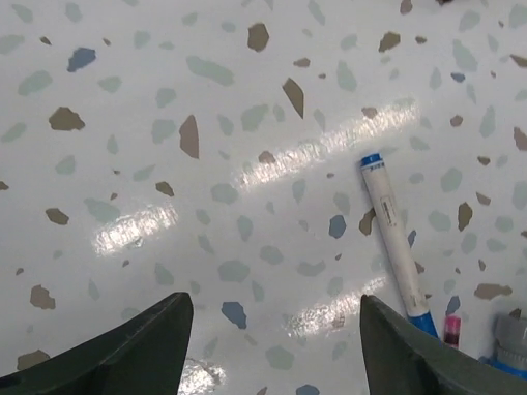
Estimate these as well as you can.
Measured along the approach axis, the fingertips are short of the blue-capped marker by 5 inches.
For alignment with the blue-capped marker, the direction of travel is right.
